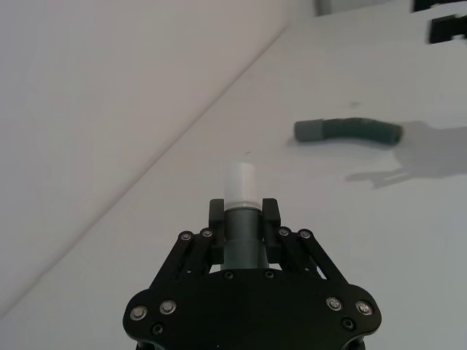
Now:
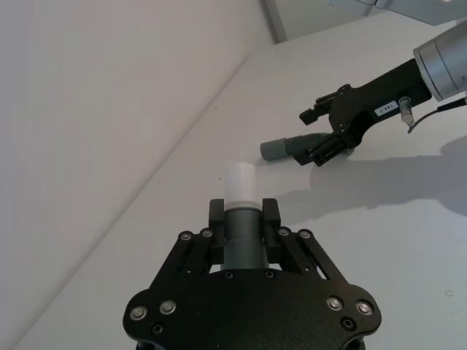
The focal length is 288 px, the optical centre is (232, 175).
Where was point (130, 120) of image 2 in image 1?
[159, 83]
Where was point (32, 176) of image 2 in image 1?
[55, 132]
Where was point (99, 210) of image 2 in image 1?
[120, 174]
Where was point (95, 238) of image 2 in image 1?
[113, 202]
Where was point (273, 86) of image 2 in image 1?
[313, 61]
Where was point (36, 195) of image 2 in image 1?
[59, 152]
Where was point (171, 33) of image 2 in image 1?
out of view
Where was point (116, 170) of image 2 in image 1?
[140, 134]
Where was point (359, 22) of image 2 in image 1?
out of view
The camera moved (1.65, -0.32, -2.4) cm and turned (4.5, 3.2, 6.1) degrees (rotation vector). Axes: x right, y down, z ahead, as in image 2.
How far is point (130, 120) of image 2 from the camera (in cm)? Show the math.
In image 1: (159, 83)
Lens distortion: small
Without the rotation = (159, 83) rotated by (-4.5, -3.2, -6.1) degrees = (135, 115)
Disparity in x = 135 − 130 = 5 px, too small to triangulate
Depth by eye ≈ 49.3 cm
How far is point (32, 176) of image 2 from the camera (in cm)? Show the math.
In image 1: (55, 132)
Lens distortion: small
Without the rotation = (55, 132) rotated by (-4.5, -3.2, -6.1) degrees = (31, 174)
Disparity in y = 174 − 176 = -2 px, too small to triangulate
Depth by eye ≈ 36.5 cm
